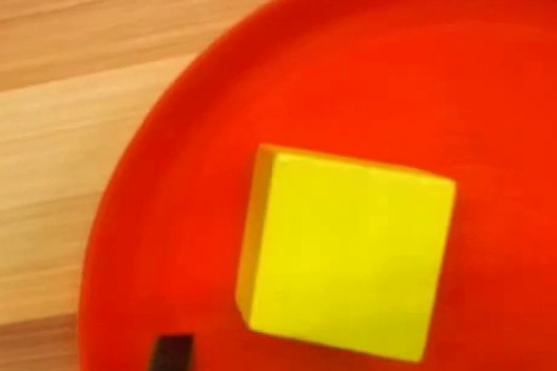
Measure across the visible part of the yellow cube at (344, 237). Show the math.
Physical size: about 4.1 cm
Opposite edges: (325, 346), (359, 159)
Size in the image = sqrt((359 - 325)^2 + (346 - 159)^2) = 190 px
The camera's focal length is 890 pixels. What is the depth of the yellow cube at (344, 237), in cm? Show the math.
Depth = focal length * physical size / size in the image = 890 * 4.1 / 190 = 19.2 cm
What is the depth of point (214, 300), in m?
0.233
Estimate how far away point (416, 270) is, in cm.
18.7
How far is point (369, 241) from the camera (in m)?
0.187
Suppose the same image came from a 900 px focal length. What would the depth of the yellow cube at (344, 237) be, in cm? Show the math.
Depth = focal length * physical size / size in the image = 900 * 4.1 / 190 = 19.4 cm
